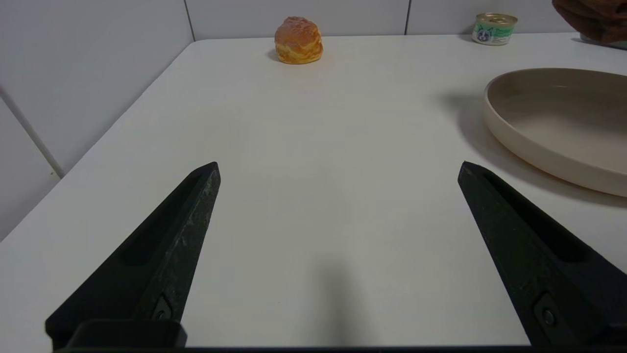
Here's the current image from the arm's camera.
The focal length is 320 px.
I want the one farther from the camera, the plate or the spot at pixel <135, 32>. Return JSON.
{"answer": "spot at pixel <135, 32>"}
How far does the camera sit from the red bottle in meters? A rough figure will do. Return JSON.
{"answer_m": null}
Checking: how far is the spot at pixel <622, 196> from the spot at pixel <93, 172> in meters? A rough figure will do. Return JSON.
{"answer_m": 0.49}
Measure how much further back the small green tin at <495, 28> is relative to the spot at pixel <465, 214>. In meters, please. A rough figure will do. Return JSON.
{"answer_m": 0.29}
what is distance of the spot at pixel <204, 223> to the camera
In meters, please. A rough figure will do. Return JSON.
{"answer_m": 0.11}
